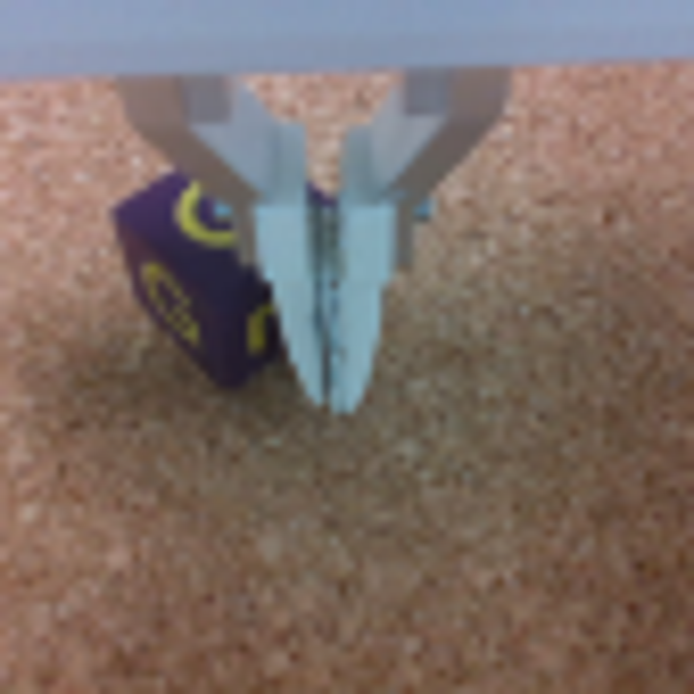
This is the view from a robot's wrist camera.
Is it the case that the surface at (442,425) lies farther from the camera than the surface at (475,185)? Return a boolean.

false

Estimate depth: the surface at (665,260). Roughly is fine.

~22 cm

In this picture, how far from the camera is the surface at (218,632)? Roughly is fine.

~17 cm

